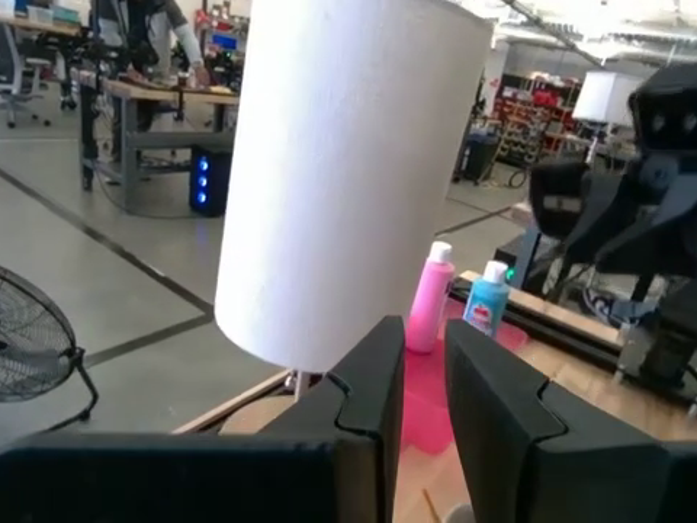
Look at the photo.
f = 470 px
- How far away from the viewer does the spot at pixel (569,69) sit? Measure in feet. No need to be exact.
- 17 ft
- How far does the camera sit from the spot at pixel (6,137)? Measure in feet. No need to be exact.
- 16 ft
- What's the distance between the spot at pixel (42,191) and the spot at pixel (569,69)? Measure in feet. No need to be exact.
- 18 ft
- For the spot at pixel (42,191) and the spot at pixel (148,390), which is farther from the camera?
- the spot at pixel (42,191)
- How far does the spot at pixel (157,83) lie from the point of view of this shot? Measure in feet. No need to be exact.
- 11 ft
- Of the two, the spot at pixel (314,169) and the spot at pixel (453,488), which one is farther back?
- the spot at pixel (453,488)
